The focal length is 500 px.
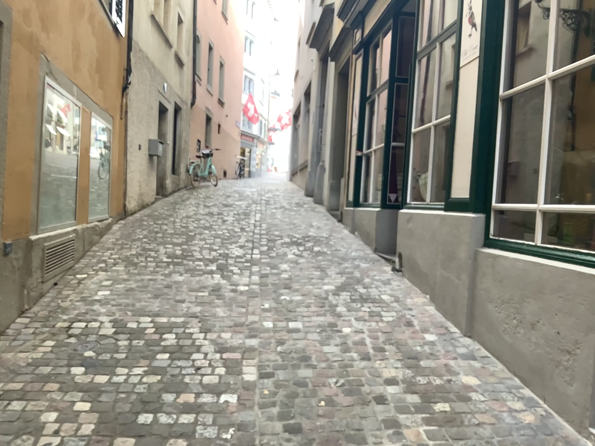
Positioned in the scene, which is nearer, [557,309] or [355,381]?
[557,309]

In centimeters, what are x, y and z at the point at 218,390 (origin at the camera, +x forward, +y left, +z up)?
(263, 39, -88)

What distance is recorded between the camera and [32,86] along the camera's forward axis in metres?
3.57

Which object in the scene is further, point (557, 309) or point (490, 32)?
point (490, 32)

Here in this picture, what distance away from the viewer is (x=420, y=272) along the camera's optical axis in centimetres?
452

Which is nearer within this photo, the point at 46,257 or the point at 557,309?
the point at 557,309

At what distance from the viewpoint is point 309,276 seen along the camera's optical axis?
4906 millimetres

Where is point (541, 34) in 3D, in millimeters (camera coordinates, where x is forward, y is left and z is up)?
(3129, -1556, 1178)

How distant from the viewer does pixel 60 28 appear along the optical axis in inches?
166

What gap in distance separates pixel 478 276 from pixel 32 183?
3.25 meters

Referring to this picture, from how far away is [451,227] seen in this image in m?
3.79

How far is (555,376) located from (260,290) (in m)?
2.49

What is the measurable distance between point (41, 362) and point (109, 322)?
67 cm

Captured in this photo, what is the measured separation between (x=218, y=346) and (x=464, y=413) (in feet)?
4.99

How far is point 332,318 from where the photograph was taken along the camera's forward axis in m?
3.76

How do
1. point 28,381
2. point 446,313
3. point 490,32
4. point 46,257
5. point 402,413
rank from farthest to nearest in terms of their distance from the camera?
point 46,257 > point 446,313 > point 490,32 > point 28,381 > point 402,413

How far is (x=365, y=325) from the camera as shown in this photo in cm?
363

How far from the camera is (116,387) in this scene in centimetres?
262

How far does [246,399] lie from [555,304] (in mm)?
1639

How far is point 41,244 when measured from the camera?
399 centimetres

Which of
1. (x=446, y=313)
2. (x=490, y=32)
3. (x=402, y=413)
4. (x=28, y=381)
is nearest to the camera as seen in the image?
(x=402, y=413)

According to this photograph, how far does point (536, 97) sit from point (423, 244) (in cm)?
167

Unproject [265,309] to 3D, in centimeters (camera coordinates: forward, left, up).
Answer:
(392, 22, -67)
